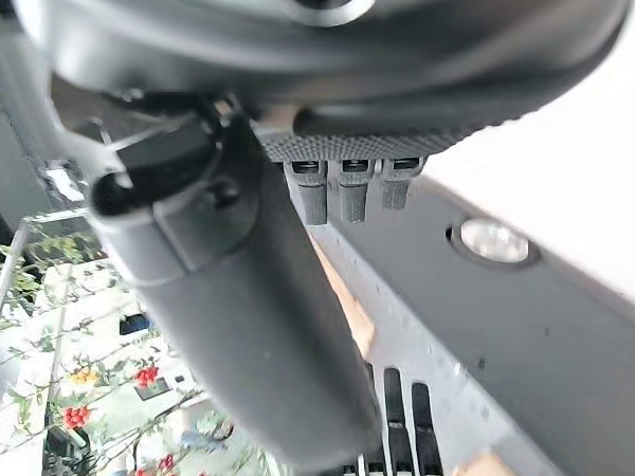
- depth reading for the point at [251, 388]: 3.1 in
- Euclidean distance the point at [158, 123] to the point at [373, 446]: 4.6 in
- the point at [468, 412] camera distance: 18.6 in
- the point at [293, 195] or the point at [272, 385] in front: the point at [272, 385]
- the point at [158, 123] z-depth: 2.1 in
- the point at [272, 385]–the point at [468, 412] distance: 20.1 in
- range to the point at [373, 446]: 4.3 in
